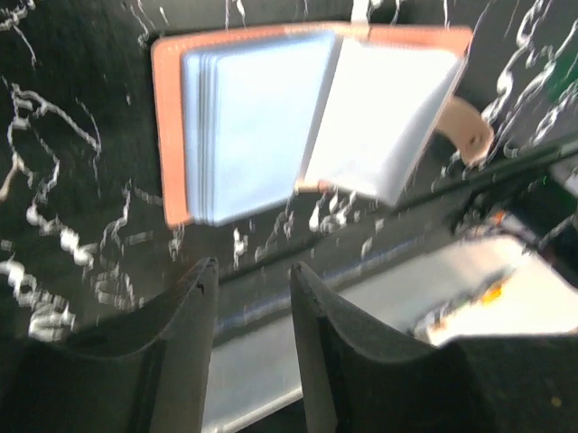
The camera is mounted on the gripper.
What's the distance from my viewpoint to pixel (178, 87) in cm? Leave out the unit.
15.8
Depth comparison between pixel (272, 24) and pixel (256, 144): which is farther?
pixel (256, 144)
Length of the straight line joining pixel (190, 335) and pixel (178, 87) in cm? Leave out the unit.
10.8
Estimate how far from the lens pixel (198, 327) is. Use cm. Leave out the unit.
10.1
What is the distance between the camera and pixel (190, 335) in cm? Leave out the unit.
9.2
Between pixel (447, 129) and pixel (262, 364), which is further from where the shot was taken?
pixel (262, 364)
Work out how far pixel (447, 129) is from pixel (262, 364). Use cm. Leave out the unit.
40.2
